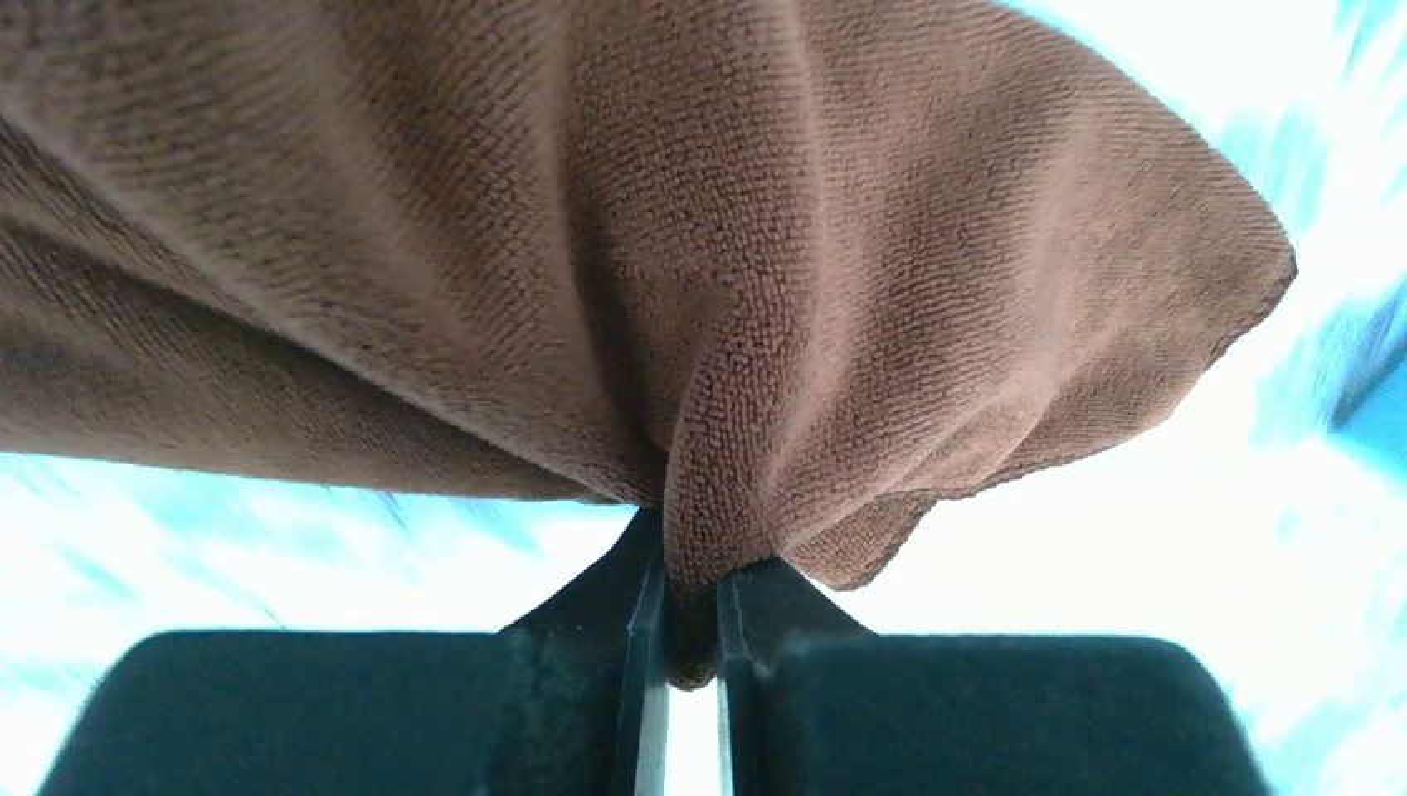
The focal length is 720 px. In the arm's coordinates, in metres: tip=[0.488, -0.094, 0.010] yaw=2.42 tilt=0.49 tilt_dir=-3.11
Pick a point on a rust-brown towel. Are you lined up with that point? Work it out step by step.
Rust-brown towel: at (764, 264)
Spot straight below the gripper: (681, 477)
Gap right in the image ≈ 0.006 m
Gap up in the image ≈ 0.057 m
Image right, in the arm's axes = (cos(yaw), sin(yaw)) = (cos(2.42), sin(2.42)) = (-0.751, 0.661)
Image up, in the arm's axes = (-sin(yaw), cos(yaw)) = (-0.661, -0.751)
Move = gap right × image right + gap up × image up = 0.006 × (-0.751, 0.661) + 0.057 × (-0.661, -0.751) = (-0.042, -0.039) m
Target = tip + move = (0.488, -0.094) + (-0.042, -0.039) = (0.446, -0.133) m
Length of the move = √((-0.042)² + (-0.039)²) = 0.057 m
Lined up (within 0.02 m)? 0.057 ≥ 0.02, so no
